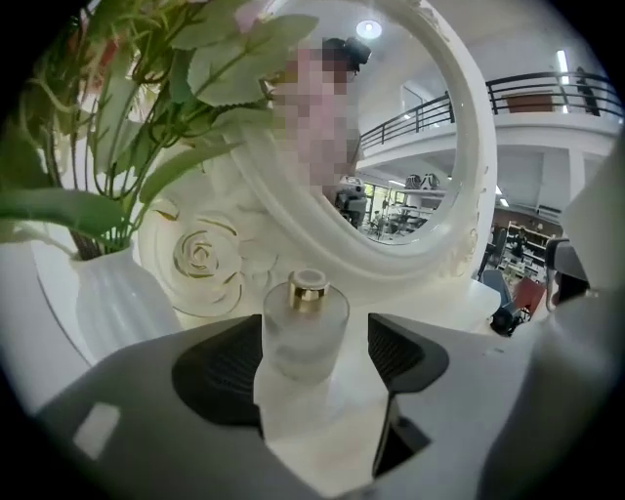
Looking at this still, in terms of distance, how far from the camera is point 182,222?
0.10 m

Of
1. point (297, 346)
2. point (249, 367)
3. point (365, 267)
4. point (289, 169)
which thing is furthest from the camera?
point (365, 267)

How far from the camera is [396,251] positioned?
0.19 meters

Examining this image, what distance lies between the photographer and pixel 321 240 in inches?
5.51

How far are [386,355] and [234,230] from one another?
14.2 centimetres

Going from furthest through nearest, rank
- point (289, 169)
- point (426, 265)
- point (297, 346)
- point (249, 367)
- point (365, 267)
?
point (426, 265) > point (365, 267) > point (289, 169) > point (297, 346) > point (249, 367)

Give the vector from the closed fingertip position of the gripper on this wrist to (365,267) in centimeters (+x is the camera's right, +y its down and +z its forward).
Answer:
(5.1, -3.2, 5.6)

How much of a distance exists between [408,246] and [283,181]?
0.22 metres

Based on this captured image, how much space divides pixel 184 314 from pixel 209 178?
0.16 m

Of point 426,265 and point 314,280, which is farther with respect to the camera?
point 426,265

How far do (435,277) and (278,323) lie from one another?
1.095 ft

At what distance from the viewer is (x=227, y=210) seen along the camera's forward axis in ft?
0.38

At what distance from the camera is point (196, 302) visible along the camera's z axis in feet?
0.40

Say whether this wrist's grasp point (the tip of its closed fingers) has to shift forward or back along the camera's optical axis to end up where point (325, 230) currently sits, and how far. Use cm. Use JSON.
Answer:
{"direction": "forward", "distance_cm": 2.8}

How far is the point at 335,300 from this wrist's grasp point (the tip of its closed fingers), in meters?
0.01

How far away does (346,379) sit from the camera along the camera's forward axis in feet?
0.38

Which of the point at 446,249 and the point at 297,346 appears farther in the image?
the point at 446,249

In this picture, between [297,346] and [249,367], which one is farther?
[297,346]

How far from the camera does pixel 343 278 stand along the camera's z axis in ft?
0.55

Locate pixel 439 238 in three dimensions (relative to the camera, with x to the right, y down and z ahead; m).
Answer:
(0.236, -0.018, 0.229)

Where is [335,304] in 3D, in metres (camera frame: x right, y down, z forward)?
(0.016, 0.043, 0.109)

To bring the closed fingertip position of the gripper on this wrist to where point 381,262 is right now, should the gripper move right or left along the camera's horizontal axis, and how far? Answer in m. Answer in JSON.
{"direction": "right", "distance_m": 0.074}

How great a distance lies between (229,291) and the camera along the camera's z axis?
0.441 feet

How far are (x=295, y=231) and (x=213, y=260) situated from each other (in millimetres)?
75

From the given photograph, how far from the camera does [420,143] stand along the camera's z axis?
7.843ft

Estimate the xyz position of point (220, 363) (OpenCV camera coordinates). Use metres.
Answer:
(-0.038, 0.046, 0.044)
